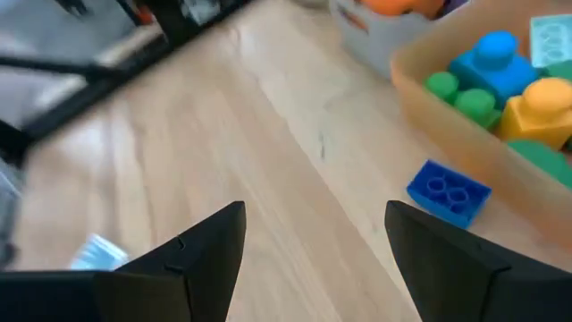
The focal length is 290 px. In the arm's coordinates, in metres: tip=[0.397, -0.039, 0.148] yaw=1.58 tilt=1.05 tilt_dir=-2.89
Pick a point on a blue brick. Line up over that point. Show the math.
Blue brick: at (445, 192)
Spot straight below the gripper: (375, 291)
Error right in the image ≈ 0.065 m
Error up in the image ≈ 0.058 m
Image right, in the arm's axes = (cos(yaw), sin(yaw)) = (cos(1.58), sin(1.58)) = (-0.009, 1.000)
Image up, in the arm's axes = (-sin(yaw), cos(yaw)) = (-1.000, -0.009)
Move = error right × image right + error up × image up = 0.065 × (-0.009, 1.000) + 0.058 × (-1.000, -0.009) = (-0.059, 0.064) m
Target = tip + move = (0.397, -0.039) + (-0.059, 0.064) = (0.338, 0.025) m
Length of the move = √((-0.059)² + 0.064²) = 0.087 m
Lined up already (within 0.02 m)? 0.087 ≥ 0.02, so no
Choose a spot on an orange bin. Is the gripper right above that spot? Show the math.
Orange bin: at (534, 195)
Spot straight below the gripper: (375, 291)
Error right in the image ≈ 0.106 m
Error up in the image ≈ 0.036 m
Image right, in the arm's axes = (cos(yaw), sin(yaw)) = (cos(1.58), sin(1.58)) = (-0.009, 1.000)
Image up, in the arm's axes = (-sin(yaw), cos(yaw)) = (-1.000, -0.009)
Move = error right × image right + error up × image up = 0.106 × (-0.009, 1.000) + 0.036 × (-1.000, -0.009) = (-0.037, 0.106) m
Target = tip + move = (0.397, -0.039) + (-0.037, 0.106) = (0.360, 0.067) m
Length of the move = √((-0.037)² + 0.106²) = 0.112 m
Lined up (within 0.02 m)? 0.112 ≥ 0.02, so no
